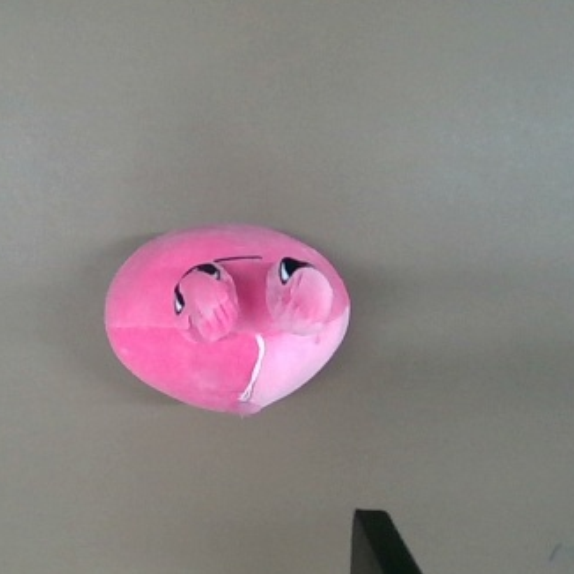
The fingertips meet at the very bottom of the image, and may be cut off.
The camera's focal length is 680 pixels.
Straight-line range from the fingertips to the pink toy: 268 millimeters.
